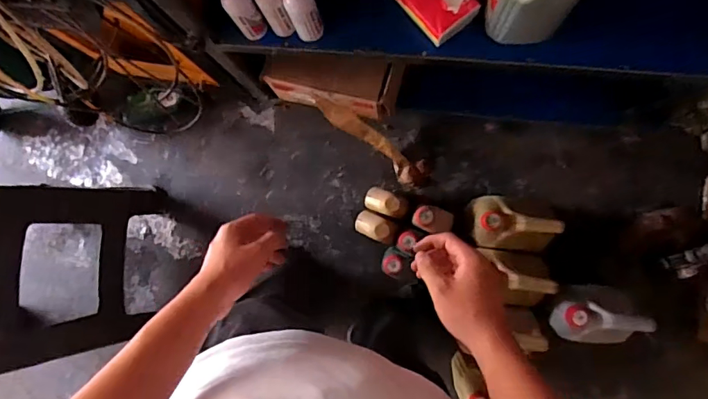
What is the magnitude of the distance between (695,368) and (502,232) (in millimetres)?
716

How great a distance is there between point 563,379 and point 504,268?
0.44m

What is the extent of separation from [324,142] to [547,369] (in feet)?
2.86

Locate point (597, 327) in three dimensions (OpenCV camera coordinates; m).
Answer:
(0.533, 0.281, 1.103)

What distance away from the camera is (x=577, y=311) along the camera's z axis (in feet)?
3.59

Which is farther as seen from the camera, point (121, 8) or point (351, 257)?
point (351, 257)

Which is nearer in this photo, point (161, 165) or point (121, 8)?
point (121, 8)

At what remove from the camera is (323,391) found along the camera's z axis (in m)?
0.41

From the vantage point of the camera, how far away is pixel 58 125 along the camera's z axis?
1504 mm

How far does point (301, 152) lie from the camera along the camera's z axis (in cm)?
143.2

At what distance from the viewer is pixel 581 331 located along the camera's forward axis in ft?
3.64

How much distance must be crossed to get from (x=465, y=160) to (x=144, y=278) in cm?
102.2

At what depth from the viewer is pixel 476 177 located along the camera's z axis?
140.4 cm

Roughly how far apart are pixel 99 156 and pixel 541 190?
1331 mm

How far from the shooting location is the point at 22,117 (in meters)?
1.52

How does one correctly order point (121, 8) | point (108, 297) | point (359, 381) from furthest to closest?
1. point (108, 297)
2. point (121, 8)
3. point (359, 381)

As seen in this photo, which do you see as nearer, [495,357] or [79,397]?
[79,397]

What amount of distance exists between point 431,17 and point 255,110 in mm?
699

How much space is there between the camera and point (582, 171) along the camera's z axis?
1.33 meters

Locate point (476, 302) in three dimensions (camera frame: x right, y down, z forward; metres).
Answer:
(0.121, 0.102, 0.492)

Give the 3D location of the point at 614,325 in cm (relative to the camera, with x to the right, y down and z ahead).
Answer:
(56.6, 27.5, 109.4)

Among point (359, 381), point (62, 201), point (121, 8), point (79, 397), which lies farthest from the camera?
point (62, 201)

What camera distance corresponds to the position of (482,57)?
916mm
